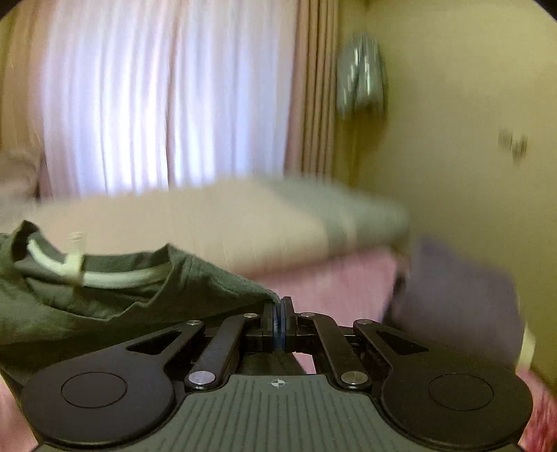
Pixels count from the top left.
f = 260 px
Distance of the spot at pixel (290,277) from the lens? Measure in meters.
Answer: 0.666 meters
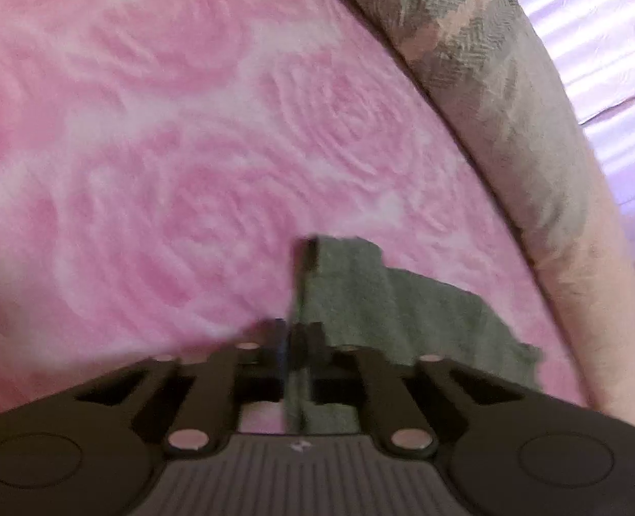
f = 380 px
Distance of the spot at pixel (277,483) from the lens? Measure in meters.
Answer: 0.052 meters
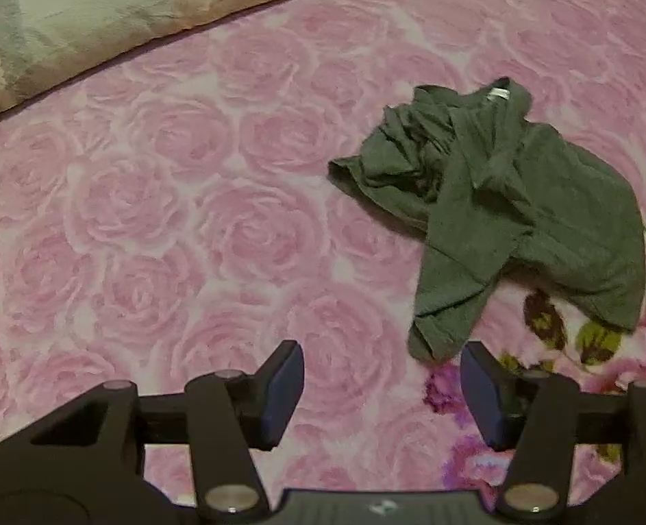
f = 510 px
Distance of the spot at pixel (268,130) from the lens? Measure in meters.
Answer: 0.575 meters
